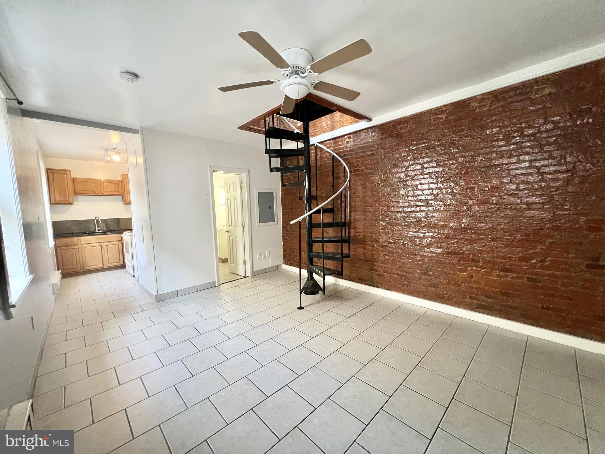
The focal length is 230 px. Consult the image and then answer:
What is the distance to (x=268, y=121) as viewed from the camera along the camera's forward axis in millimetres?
3592

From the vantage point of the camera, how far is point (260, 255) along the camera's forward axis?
503cm

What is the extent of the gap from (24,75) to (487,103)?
15.2ft

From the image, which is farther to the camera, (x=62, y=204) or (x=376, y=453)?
(x=62, y=204)

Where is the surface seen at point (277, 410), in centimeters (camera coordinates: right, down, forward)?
(-18, 131, 160)

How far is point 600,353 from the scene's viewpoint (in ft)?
6.81

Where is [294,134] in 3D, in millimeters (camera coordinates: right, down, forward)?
(-115, -1361, 3316)

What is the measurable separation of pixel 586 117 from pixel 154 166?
5.16 m

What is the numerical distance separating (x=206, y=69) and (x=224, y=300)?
10.1 feet

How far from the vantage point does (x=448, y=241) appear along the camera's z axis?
114 inches

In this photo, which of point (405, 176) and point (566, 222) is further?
point (405, 176)

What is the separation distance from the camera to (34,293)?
91.7 inches

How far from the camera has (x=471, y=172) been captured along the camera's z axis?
266 centimetres

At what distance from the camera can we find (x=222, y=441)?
4.58 feet

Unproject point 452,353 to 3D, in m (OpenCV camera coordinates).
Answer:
(1.44, 1.22, 2.17)

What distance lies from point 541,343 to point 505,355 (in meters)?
0.54

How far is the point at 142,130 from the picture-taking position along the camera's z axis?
3418 millimetres

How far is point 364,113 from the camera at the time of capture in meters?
3.27

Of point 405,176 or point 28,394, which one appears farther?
point 405,176

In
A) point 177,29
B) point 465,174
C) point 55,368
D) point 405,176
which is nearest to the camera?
point 177,29

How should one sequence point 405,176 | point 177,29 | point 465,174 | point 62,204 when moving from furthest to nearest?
point 62,204
point 405,176
point 465,174
point 177,29

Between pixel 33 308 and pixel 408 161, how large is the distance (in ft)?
15.0

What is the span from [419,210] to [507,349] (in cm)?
172
